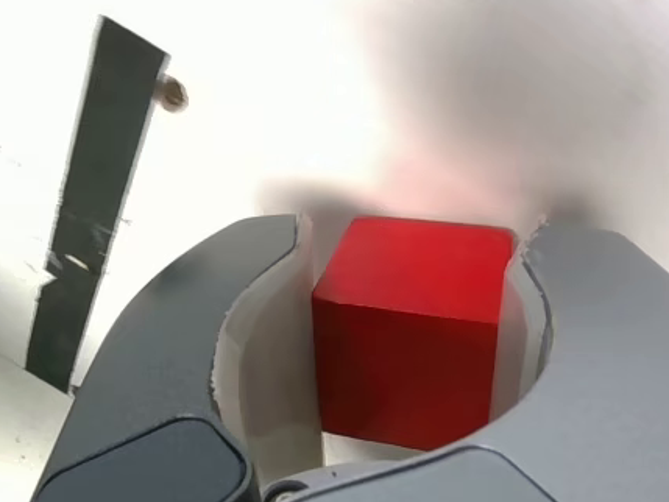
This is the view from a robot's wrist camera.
**Question:** Q: distance between pixel (371, 208) and pixel (250, 66), in cm? Answer in a sentence.
**Answer:** The estimated distance from pixel (250, 66) to pixel (371, 208) is 4.8 centimeters.

**Question:** Q: distance between pixel (84, 284) and pixel (166, 127), in cm? Answer in a sentence.
**Answer:** The estimated distance from pixel (166, 127) to pixel (84, 284) is 7.1 centimeters.

**Question:** Q: distance between pixel (142, 247) and pixel (401, 8), in cm? Answer in a sentence.
**Answer:** The estimated distance from pixel (401, 8) to pixel (142, 247) is 10.6 centimeters.

**Question:** Do you think pixel (142, 247) or pixel (36, 440) is closer to the camera? Answer in a sentence.
**Answer:** From the camera's viewpoint, the closer of pixel (142, 247) and pixel (36, 440) is pixel (142, 247).

